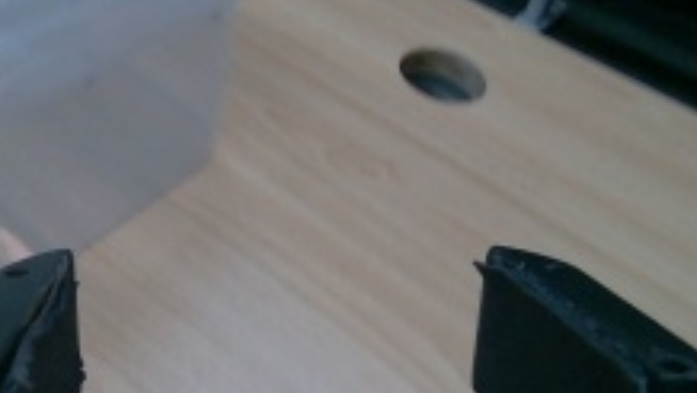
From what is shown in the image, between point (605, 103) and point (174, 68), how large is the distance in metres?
0.26

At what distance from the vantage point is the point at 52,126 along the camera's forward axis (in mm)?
217

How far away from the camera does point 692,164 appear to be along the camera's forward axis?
401 mm

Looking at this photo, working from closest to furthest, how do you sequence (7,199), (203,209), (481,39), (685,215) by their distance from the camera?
(7,199)
(203,209)
(685,215)
(481,39)

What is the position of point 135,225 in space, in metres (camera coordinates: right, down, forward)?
(-0.090, 0.012, 0.284)

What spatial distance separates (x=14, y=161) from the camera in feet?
0.69

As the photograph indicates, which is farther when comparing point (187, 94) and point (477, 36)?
point (477, 36)

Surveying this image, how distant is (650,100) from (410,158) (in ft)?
0.54

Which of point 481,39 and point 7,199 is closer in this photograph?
point 7,199

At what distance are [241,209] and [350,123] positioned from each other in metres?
0.09

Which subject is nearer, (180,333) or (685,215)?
(180,333)

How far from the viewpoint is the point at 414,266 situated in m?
0.31

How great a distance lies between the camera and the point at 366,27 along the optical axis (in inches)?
16.81

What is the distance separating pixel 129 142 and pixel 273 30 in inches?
6.60

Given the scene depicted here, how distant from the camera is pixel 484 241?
32.7cm

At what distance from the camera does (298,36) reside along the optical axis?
405 millimetres

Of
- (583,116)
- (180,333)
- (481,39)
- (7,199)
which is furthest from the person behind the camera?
(481,39)

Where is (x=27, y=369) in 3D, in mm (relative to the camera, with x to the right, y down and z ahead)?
(-34, 18, 69)

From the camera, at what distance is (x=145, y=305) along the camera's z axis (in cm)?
25.8

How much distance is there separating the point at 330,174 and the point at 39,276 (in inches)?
9.90

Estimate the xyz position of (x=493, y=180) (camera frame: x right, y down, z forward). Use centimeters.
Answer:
(6.8, -0.7, 35.8)

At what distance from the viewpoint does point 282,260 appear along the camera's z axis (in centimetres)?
29.1
